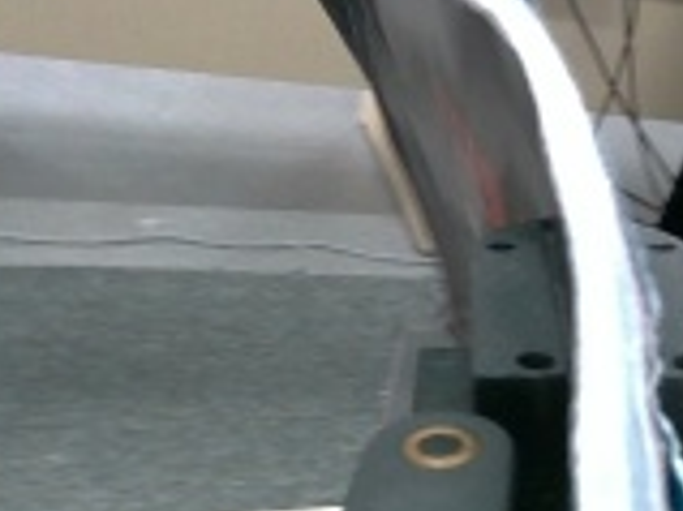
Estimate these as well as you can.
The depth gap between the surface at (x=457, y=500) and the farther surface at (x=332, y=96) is 2.3 meters.
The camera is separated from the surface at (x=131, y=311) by 1.5 meters.
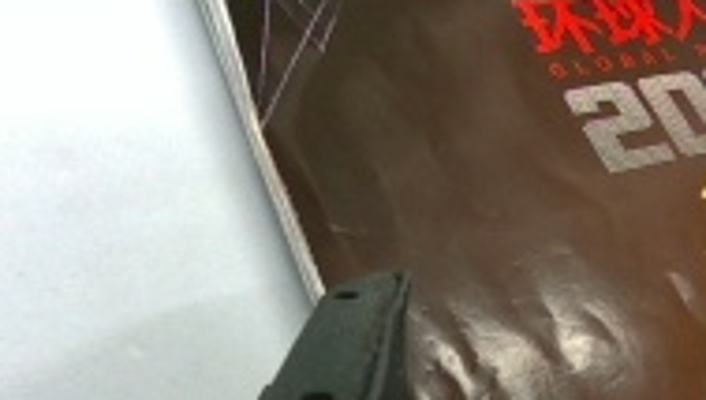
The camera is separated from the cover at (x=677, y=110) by 0.2 meters.
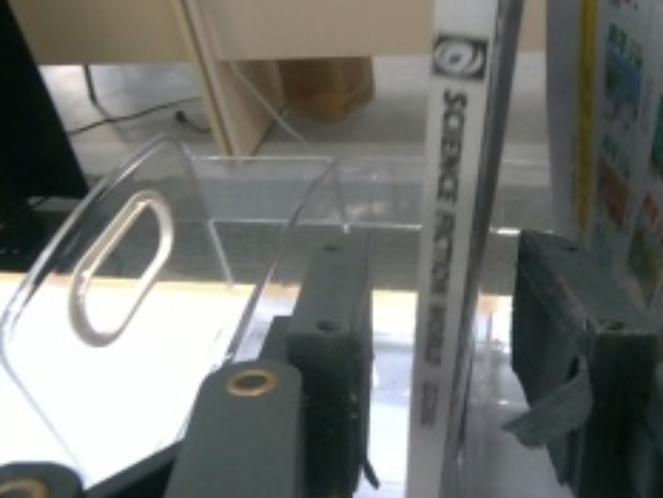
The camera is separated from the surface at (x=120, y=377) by 0.4 meters.
